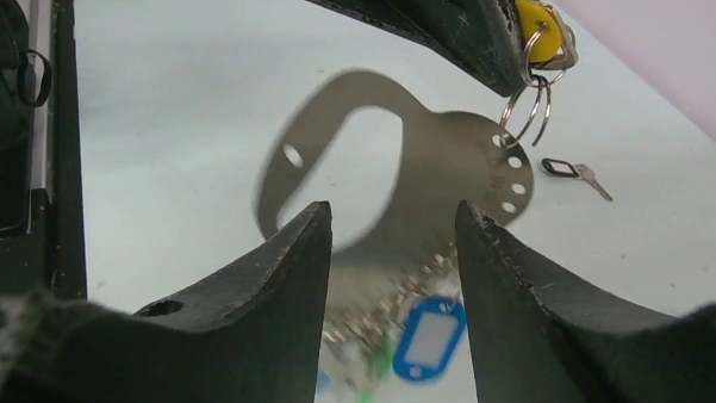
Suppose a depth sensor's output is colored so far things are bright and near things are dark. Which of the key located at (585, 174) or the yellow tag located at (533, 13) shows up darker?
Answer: the yellow tag
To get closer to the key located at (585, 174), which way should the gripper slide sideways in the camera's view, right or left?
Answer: right
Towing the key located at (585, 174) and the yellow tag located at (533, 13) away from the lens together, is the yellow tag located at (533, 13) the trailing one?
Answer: yes
